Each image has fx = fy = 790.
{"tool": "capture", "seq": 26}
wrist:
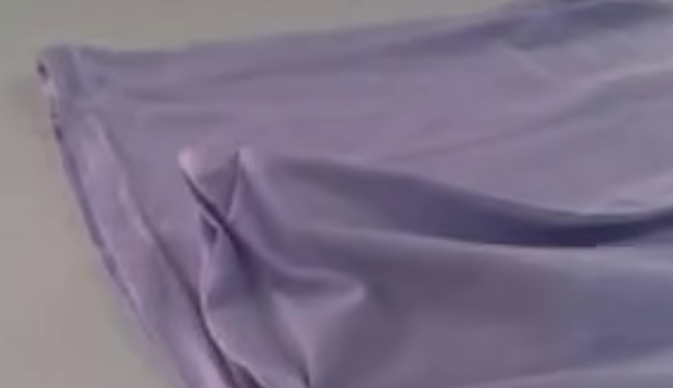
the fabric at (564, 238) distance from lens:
304 millimetres
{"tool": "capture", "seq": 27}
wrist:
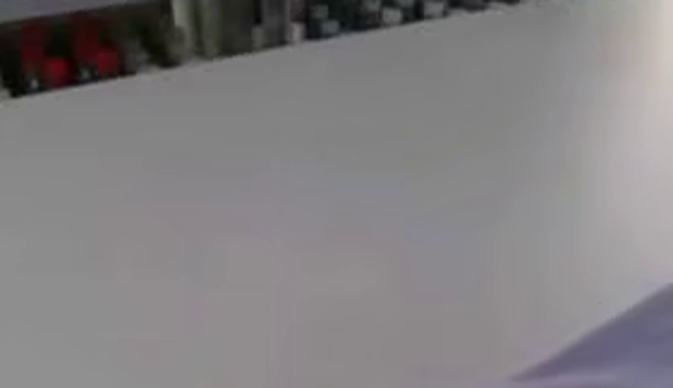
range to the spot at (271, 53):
661 millimetres
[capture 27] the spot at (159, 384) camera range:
341 millimetres
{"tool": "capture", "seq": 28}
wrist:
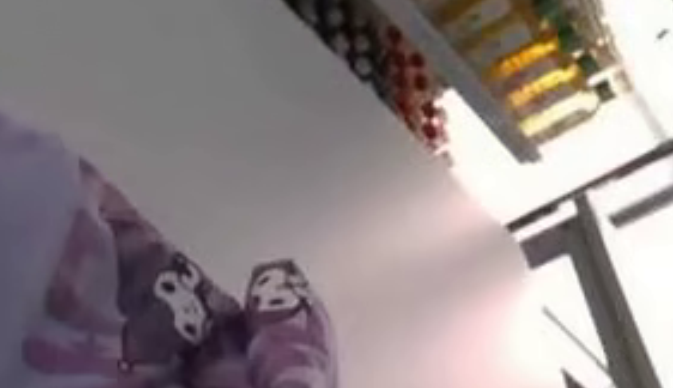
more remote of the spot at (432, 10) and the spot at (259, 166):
the spot at (432, 10)
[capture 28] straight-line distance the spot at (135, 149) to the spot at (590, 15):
1109 millimetres
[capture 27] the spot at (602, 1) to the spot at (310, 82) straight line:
340 millimetres
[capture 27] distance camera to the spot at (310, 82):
619 millimetres
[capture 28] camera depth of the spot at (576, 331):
2868 millimetres
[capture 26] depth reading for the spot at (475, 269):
280 millimetres
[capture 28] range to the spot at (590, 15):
1306 millimetres
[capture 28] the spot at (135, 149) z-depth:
342 millimetres
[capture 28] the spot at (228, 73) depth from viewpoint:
450 millimetres
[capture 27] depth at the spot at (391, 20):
1326 millimetres
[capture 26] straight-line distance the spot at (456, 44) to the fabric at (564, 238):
164 millimetres
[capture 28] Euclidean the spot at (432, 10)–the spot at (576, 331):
1940 millimetres
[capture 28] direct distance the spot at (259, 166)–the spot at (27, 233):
192 millimetres
